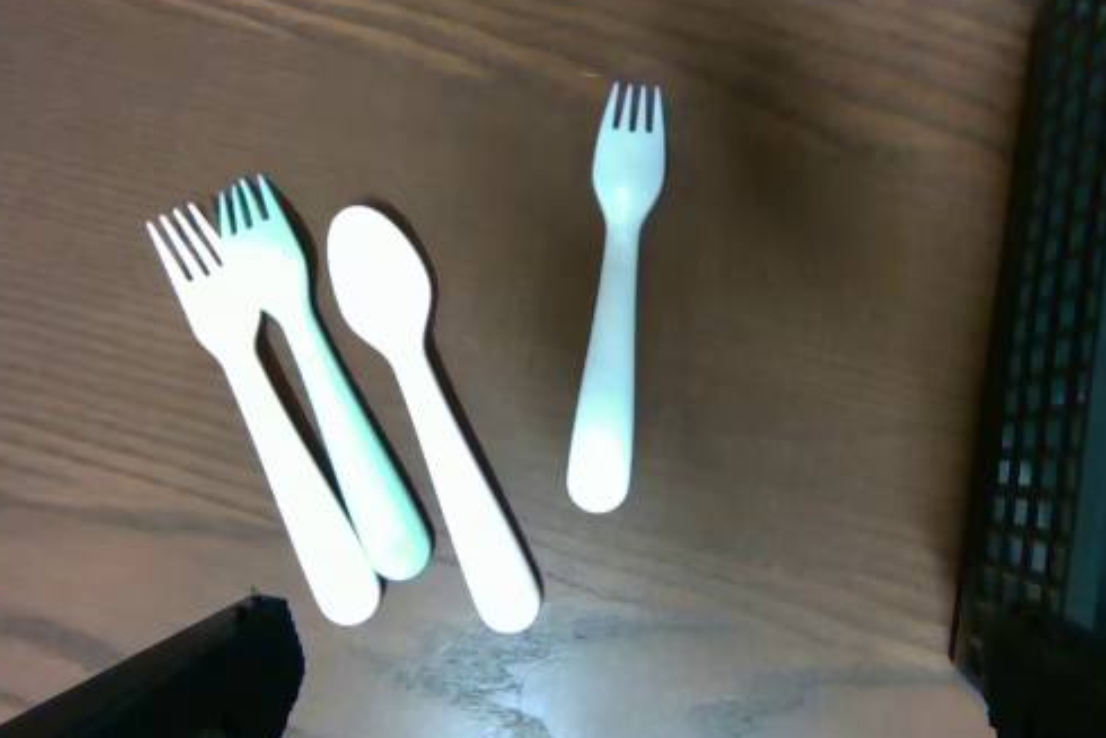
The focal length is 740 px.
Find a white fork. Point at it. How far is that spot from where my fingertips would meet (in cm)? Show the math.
Where the fingertips would meet: at (621, 638), depth ≈ 9.5 cm
White fork: at (224, 317), depth ≈ 26.3 cm
Ahead = object depth - fingertip depth = 26.3 - 9.5 = 16.8 cm
Right of the fingertips ≈ -14.5 cm
Down from the fingertips ≈ -5.6 cm
Total distance = √(ahead² + right² + down²) = √(16.8² + (-14.5)² + (-5.6)²) = 22.9 cm
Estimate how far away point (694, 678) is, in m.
0.258
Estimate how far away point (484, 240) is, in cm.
27.4
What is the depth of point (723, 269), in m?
0.274
